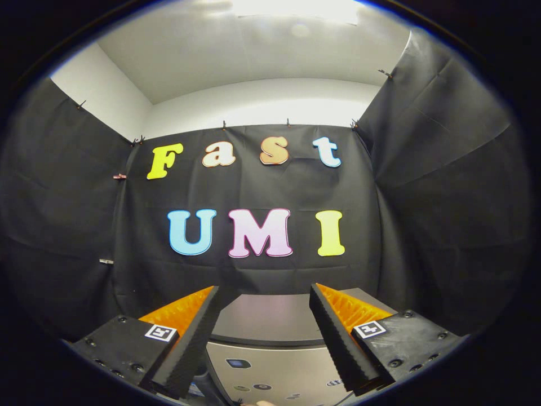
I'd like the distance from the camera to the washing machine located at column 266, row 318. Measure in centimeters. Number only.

33.0

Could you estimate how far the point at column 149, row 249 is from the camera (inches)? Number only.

37.7

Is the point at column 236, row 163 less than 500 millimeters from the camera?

no

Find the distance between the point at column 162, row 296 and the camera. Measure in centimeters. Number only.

83.9

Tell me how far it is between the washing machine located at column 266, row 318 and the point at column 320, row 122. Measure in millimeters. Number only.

1639

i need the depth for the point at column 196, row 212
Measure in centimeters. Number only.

105.9

